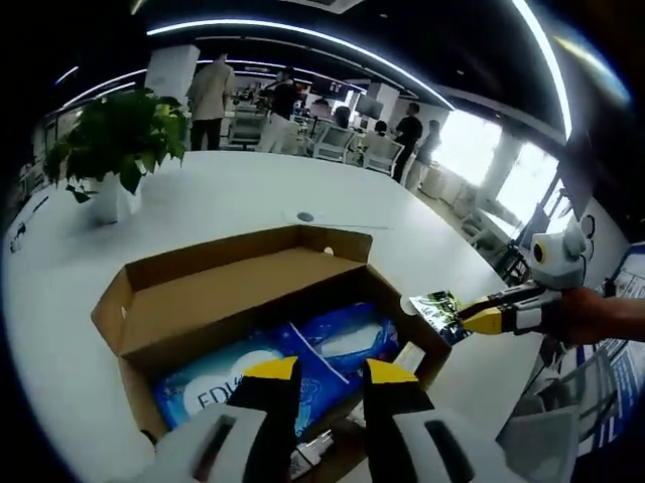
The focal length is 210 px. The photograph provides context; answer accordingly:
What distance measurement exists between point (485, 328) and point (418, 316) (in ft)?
0.273

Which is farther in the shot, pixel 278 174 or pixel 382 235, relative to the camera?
pixel 278 174

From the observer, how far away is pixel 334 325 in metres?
0.228

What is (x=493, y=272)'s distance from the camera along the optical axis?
25.12 inches

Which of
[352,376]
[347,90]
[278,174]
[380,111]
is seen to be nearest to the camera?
[352,376]

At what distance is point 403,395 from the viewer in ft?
0.226

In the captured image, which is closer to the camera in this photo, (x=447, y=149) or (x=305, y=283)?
(x=305, y=283)

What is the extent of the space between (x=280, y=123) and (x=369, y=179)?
2.076m

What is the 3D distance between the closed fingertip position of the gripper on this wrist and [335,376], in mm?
93

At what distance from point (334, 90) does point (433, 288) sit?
10.471 ft

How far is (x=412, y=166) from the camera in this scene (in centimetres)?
321.9

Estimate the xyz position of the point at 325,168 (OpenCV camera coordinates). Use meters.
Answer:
(-0.029, -0.395, 0.853)

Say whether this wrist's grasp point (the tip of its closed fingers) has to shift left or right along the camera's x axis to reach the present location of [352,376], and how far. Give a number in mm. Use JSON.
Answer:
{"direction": "right", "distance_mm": 24}

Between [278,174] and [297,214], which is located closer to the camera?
[297,214]

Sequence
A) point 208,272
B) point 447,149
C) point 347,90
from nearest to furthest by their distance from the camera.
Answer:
point 208,272
point 347,90
point 447,149

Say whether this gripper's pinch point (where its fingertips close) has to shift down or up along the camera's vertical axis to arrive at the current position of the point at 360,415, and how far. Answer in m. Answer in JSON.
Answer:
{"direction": "down", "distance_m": 0.084}

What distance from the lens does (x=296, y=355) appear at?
19.4 centimetres

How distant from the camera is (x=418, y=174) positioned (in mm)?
3221

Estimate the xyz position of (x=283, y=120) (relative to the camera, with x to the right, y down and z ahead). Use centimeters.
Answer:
(-61.2, -178.8, 223.1)

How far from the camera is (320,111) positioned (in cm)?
257.3

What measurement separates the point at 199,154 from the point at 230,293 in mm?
781

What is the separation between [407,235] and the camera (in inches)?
23.22

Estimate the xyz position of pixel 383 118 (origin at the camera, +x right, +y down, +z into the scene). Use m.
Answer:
(1.256, -3.460, 4.214)

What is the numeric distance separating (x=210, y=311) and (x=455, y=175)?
16.119 feet

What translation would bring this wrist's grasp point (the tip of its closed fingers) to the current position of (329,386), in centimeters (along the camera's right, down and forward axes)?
(0.0, 7.2, 5.6)

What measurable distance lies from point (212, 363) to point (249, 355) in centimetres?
4.0

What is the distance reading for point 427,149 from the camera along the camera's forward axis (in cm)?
306.0
